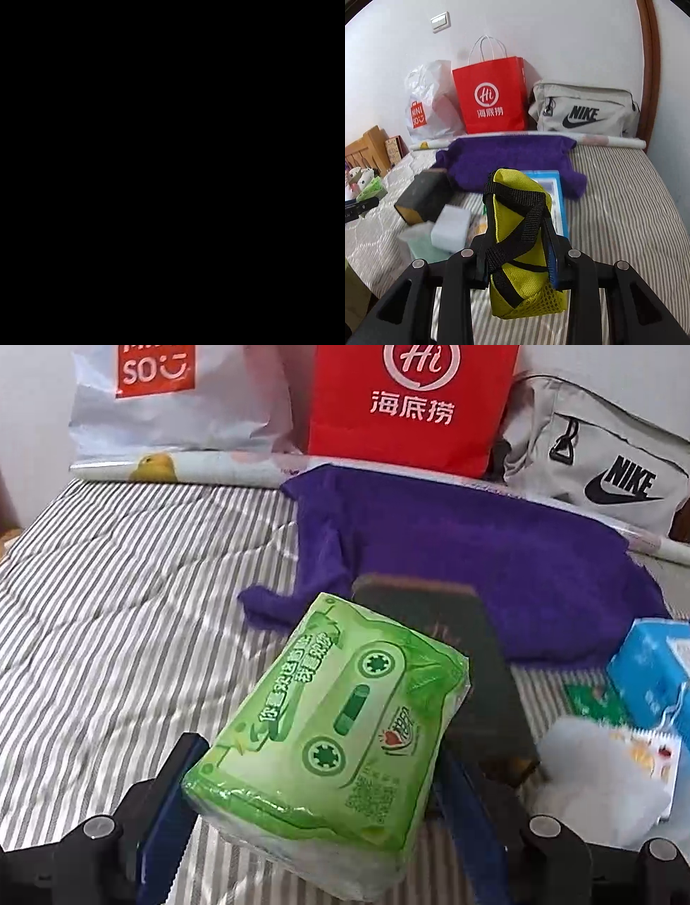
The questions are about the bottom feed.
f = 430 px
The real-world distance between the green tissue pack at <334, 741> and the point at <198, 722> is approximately 15.5 cm.
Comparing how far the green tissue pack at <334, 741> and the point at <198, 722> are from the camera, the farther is the point at <198, 722>.
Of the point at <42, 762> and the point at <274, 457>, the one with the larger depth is the point at <274, 457>.
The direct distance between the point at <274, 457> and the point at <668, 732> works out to 42.2 cm.
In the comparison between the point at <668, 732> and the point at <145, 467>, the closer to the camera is the point at <668, 732>.
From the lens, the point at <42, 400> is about 46.5 cm away.
